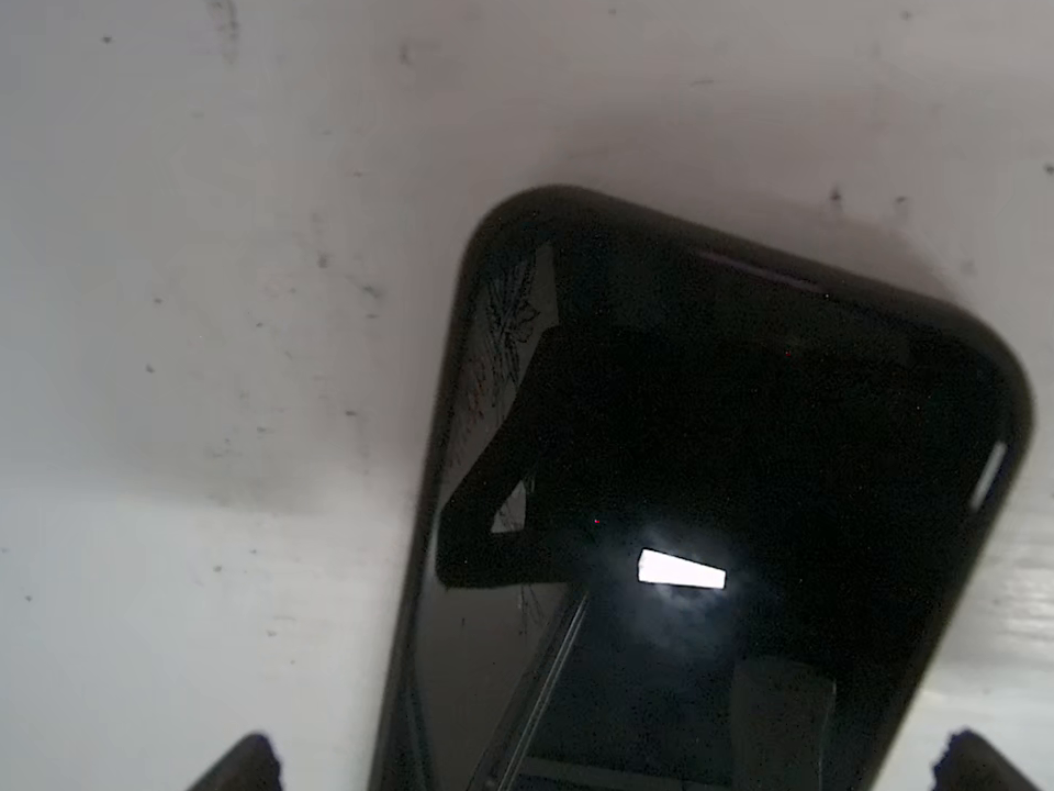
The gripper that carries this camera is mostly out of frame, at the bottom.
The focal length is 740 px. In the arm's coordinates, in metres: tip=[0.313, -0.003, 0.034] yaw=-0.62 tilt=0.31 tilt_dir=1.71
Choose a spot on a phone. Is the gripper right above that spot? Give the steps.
Phone: pixel (721, 456)
Spot straight below the gripper: (624, 676)
Error right in the picture ≈ 0.013 m
Error up in the picture ≈ 0.035 m
Picture right, in the arm's axes = (cos(yaw), sin(yaw)) = (cos(-0.62), sin(-0.62)) = (0.814, -0.581)
Picture up, in the arm's axes = (-sin(yaw), cos(yaw)) = (0.581, 0.814)
Move = error right × picture right + error up × picture up = 0.013 × (0.814, -0.581) + 0.035 × (0.581, 0.814) = (0.031, 0.021) m
New position = tip + move = (0.313, -0.003) + (0.031, 0.021) = (0.344, 0.018) m
Distance to move = √(0.031² + 0.021²) = 0.037 m
Lined up (within 0.02 m)? 0.037 ≥ 0.02, so no
